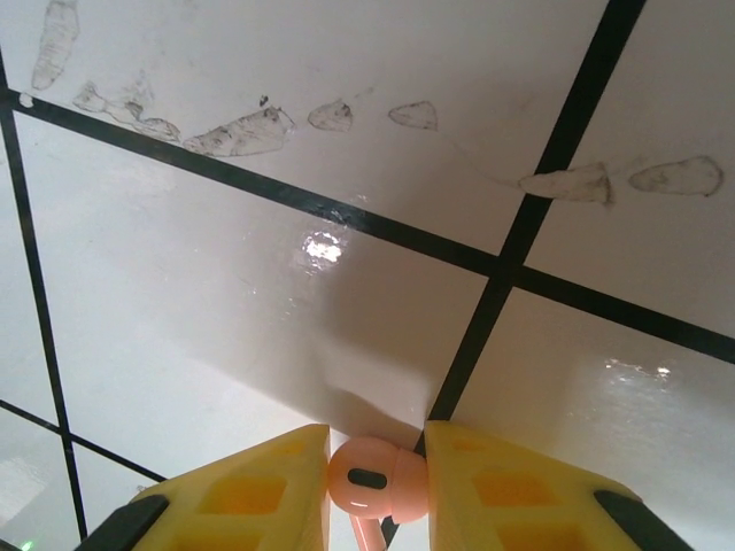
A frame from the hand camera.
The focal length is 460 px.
The distance from the camera to point column 139, row 187 comes out to 8.7 centimetres.
The distance from the camera to point column 244, row 98 comes out to 7.2 centimetres.
The distance from the camera to point column 18, row 344 comes out to 12.4 centimetres.
The distance from the camera to point column 267, row 504 comes out to 7.1 centimetres.
The distance from the camera to point column 22, row 515 comes out to 17.8 centimetres.
The distance from the camera to point column 80, row 170 comes out to 8.9 centimetres.
By my estimate, point column 479, row 378 is 8.3 centimetres from the camera.
Taking depth into account, point column 267, row 504 and point column 479, row 378 are 4.2 centimetres apart.
